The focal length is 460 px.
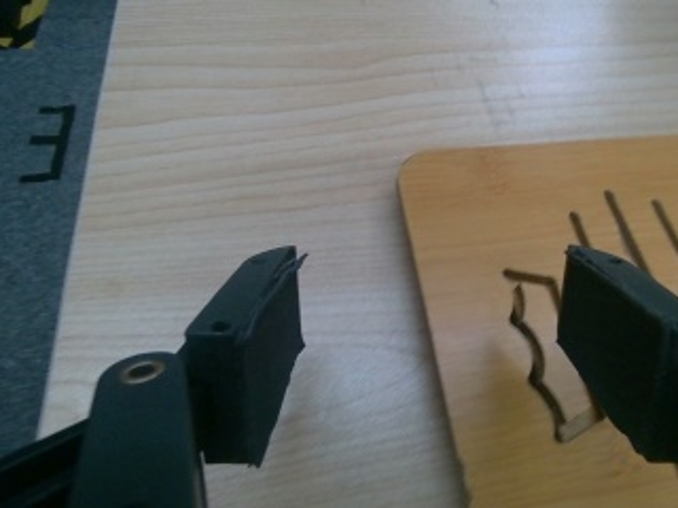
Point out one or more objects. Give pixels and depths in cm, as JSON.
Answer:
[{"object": "wooden trivet", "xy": [613, 212], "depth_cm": 14.3}]

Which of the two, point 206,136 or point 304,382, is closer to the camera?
point 304,382

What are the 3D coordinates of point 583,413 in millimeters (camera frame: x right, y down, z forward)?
(65, 42, 115)

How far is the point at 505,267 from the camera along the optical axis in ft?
0.442

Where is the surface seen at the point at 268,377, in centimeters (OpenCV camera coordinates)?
(-1.2, 2.1, 7.9)

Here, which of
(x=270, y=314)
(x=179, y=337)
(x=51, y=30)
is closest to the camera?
(x=270, y=314)

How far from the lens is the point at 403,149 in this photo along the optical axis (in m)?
0.167

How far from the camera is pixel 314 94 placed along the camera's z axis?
18.0 cm

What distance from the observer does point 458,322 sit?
129 millimetres

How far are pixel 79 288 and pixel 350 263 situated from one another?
0.261ft

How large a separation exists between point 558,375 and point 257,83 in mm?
149

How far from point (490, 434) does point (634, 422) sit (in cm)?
6.0

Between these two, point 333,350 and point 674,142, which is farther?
point 674,142

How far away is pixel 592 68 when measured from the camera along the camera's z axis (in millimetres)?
191

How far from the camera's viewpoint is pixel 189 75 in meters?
0.185

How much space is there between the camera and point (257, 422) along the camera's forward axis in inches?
2.94

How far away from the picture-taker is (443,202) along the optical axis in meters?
0.147

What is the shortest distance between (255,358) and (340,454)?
58mm
